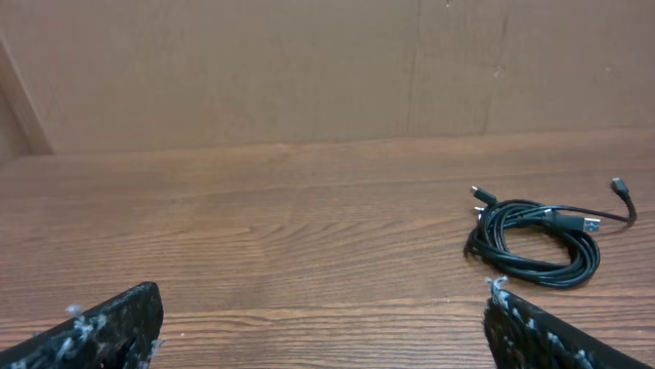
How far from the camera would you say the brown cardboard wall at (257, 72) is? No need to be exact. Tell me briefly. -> The brown cardboard wall at (257, 72) sits 56cm from the camera.
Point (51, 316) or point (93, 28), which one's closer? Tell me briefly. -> Between point (93, 28) and point (51, 316), the one closer to the camera is point (51, 316).
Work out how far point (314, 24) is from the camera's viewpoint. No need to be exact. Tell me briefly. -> In camera coordinates, point (314, 24) has a depth of 53cm.
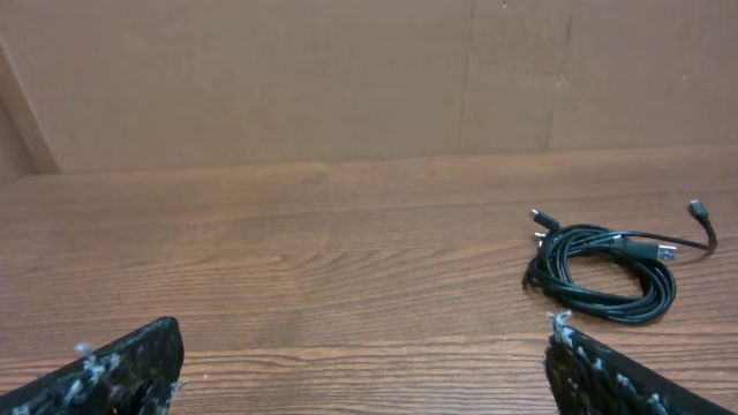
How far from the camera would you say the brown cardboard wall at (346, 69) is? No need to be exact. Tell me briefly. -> The brown cardboard wall at (346, 69) sits 56cm from the camera.
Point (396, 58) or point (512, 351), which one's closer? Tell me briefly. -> Between point (512, 351) and point (396, 58), the one closer to the camera is point (512, 351).
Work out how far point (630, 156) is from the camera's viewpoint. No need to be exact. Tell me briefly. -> In camera coordinates, point (630, 156) has a depth of 59cm.
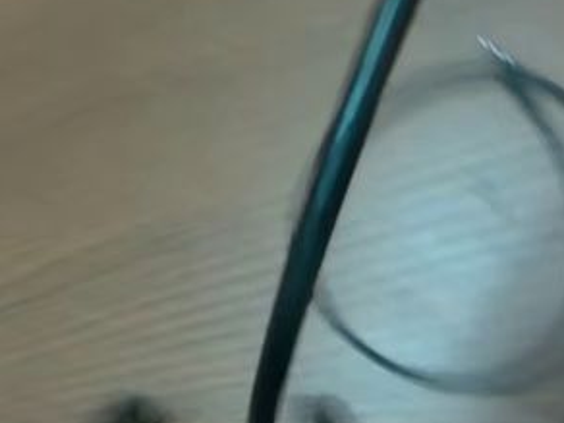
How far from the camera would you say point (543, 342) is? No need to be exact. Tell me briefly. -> Point (543, 342) sits 31cm from the camera.
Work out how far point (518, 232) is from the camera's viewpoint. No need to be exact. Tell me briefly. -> In camera coordinates, point (518, 232) has a depth of 32cm.
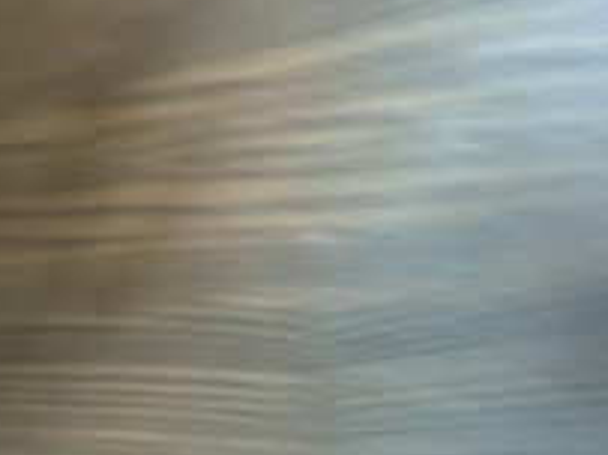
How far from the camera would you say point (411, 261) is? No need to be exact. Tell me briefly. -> Point (411, 261) sits 27cm from the camera.
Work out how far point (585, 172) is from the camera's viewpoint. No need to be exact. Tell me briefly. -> In camera coordinates, point (585, 172) has a depth of 25cm.
